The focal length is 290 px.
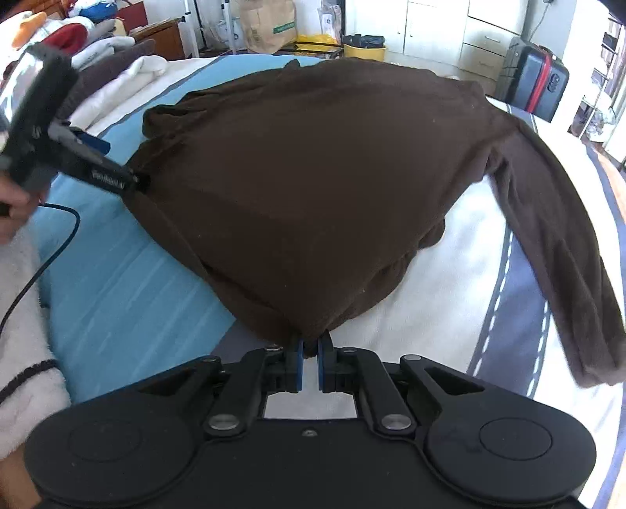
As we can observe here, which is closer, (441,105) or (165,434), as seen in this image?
(165,434)

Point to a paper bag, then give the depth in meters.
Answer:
(270, 23), 1.163 meters

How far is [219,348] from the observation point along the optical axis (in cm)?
17.9

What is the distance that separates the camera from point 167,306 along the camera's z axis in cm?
20.4

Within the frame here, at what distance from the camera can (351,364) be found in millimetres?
95

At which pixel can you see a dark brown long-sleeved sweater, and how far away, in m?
[321, 176], 0.256 m

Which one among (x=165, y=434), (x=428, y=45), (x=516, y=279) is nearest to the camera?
(x=165, y=434)

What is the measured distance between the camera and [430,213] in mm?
228

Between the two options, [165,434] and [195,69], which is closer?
[165,434]

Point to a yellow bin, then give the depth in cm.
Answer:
(363, 47), 116.6 cm

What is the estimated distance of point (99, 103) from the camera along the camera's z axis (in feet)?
1.393

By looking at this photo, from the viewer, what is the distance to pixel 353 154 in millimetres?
276

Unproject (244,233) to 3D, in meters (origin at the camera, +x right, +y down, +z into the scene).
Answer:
(-0.044, -0.027, 0.201)

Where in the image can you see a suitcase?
(527, 82)

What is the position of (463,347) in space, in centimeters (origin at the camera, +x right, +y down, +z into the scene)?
(10.5, 5.0, 17.3)

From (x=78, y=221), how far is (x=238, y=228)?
240 mm

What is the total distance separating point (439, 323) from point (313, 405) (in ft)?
0.334

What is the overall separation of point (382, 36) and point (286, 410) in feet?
5.614

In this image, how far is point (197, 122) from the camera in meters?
0.319

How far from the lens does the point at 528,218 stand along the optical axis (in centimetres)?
22.6

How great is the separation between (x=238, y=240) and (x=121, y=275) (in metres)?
0.122
